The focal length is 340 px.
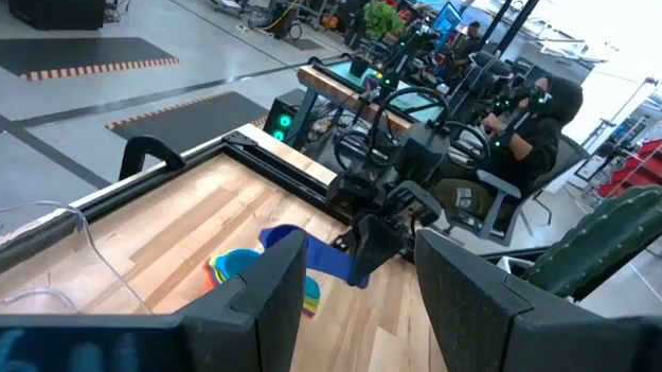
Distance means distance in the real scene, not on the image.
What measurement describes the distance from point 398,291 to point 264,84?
359.6 centimetres

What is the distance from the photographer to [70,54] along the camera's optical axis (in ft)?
8.318

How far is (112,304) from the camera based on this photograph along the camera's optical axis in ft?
1.223

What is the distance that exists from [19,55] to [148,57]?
0.989 m

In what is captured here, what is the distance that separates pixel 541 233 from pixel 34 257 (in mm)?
4150

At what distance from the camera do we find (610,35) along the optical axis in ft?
13.959

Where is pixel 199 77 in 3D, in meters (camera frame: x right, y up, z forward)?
(-1.236, 1.017, 3.228)

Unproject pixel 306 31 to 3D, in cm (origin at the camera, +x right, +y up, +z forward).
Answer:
(-39.8, 253.0, 560.6)

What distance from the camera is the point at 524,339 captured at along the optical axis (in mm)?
56

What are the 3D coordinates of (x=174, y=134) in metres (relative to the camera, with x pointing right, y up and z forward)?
(-1.050, 0.348, 2.299)

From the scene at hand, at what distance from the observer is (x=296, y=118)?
2001 millimetres

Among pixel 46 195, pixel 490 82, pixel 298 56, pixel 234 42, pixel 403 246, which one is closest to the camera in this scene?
pixel 403 246

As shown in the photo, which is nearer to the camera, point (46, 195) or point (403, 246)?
point (403, 246)

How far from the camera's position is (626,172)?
446.1cm

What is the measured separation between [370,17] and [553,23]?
153.24 inches

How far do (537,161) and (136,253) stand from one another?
5.574ft

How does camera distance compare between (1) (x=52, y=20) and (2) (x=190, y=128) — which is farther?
(1) (x=52, y=20)

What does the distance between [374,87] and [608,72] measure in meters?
4.233

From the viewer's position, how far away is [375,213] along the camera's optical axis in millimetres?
435

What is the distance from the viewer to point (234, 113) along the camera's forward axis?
2944 millimetres

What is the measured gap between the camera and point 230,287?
0.068 metres

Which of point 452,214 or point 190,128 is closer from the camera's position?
point 452,214

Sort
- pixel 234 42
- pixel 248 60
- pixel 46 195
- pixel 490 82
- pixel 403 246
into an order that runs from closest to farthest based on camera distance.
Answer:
pixel 403 246
pixel 490 82
pixel 46 195
pixel 248 60
pixel 234 42
